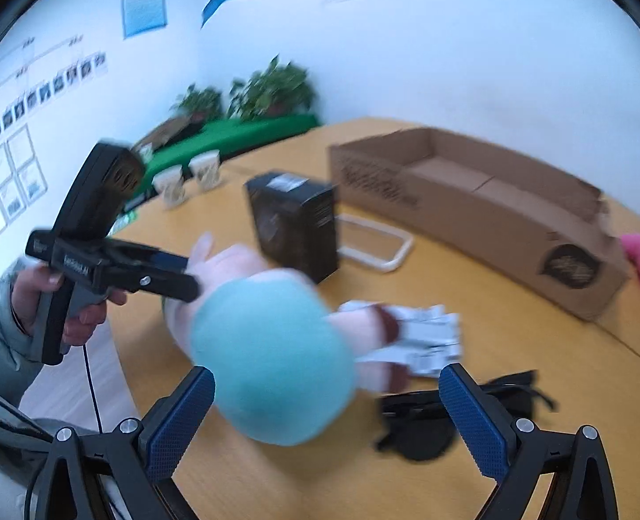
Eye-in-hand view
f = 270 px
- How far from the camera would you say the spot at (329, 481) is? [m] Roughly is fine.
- 0.13 m
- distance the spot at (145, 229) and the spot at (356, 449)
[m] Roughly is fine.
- 0.52 m
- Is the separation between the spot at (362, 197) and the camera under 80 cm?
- yes
